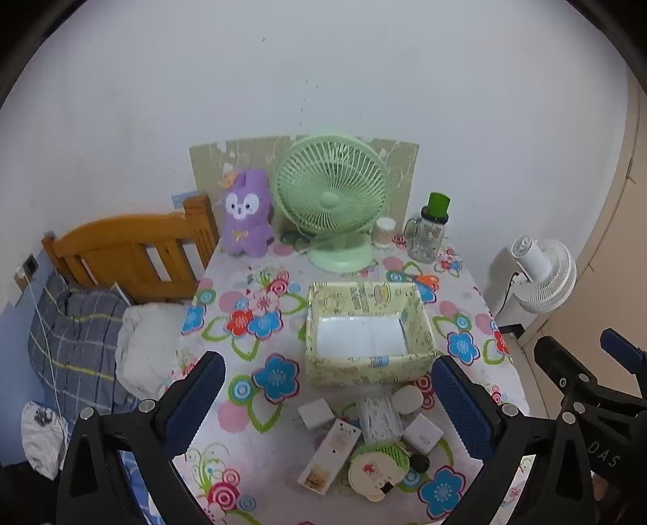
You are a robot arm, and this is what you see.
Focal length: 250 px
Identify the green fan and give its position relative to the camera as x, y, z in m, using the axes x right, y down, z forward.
(0.008, -0.165, 0.407)

